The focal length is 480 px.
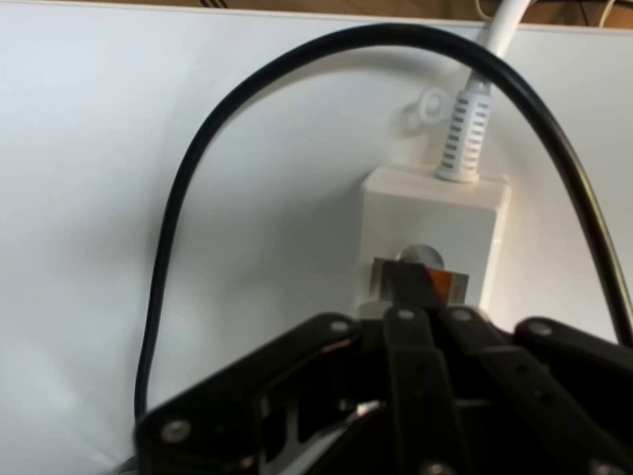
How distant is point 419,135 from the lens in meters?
0.19

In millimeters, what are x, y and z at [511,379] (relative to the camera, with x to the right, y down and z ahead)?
(38, 28, 94)

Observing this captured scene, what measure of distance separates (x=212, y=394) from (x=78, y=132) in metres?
0.20

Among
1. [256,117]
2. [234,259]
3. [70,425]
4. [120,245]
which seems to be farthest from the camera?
[70,425]

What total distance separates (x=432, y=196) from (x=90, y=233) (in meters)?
0.20

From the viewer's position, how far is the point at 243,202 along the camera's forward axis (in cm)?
22.7

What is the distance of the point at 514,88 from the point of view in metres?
0.15

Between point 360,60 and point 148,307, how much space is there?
0.592ft

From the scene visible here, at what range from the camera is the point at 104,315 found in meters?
0.29

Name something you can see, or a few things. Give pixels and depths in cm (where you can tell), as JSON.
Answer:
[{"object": "white adapter", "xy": [432, 220], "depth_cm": 16.7}, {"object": "black cable", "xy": [174, 202]}, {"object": "table", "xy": [46, 165], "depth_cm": 26.8}]

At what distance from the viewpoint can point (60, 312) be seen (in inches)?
12.11

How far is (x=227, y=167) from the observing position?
22.3 cm

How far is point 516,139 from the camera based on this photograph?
0.17m

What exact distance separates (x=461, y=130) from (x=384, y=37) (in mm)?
41

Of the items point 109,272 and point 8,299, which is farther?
point 8,299

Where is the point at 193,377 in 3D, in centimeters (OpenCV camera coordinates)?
(-7.2, 8.2, 28.2)

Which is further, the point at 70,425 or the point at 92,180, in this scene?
the point at 70,425

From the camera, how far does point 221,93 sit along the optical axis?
21.2cm
